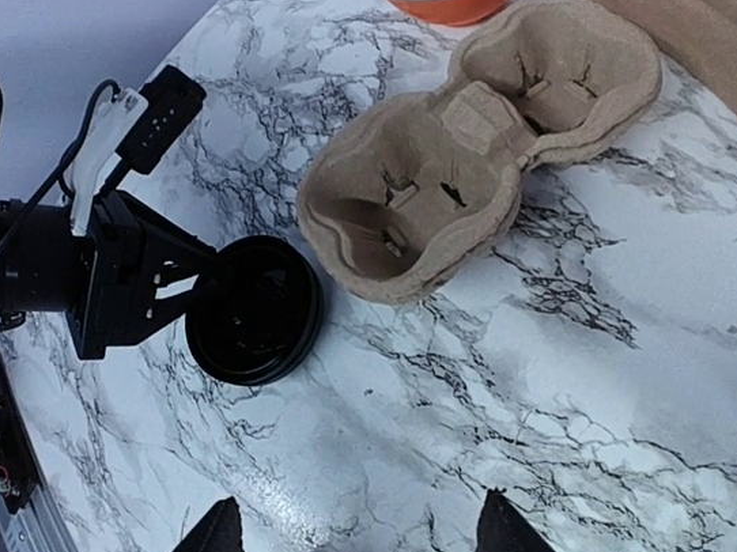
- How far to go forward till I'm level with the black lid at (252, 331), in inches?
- Approximately 7.0 in.
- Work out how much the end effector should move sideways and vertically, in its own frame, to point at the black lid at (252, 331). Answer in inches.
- 2.4 in left, then 2.3 in down.
